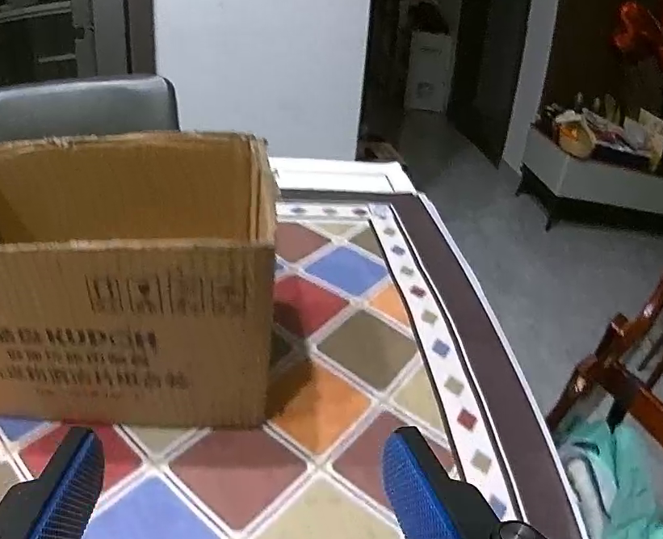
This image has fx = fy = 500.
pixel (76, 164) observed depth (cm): 33
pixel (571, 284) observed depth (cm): 187
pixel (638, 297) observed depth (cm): 188
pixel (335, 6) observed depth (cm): 123
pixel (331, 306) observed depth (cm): 43
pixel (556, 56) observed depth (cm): 208
